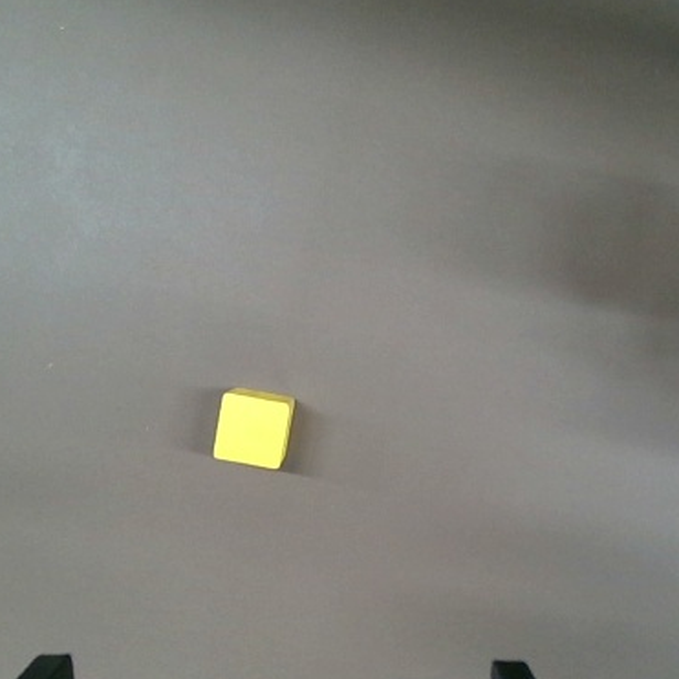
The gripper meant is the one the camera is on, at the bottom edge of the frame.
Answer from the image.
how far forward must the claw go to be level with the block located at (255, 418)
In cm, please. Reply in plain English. The fingertips would draw even with the block located at (255, 418) after a forward move of 35.7 cm.
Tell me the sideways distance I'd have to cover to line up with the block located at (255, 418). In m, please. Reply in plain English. For the fingers to line up with the block located at (255, 418), the hand should shift 0.044 m left.
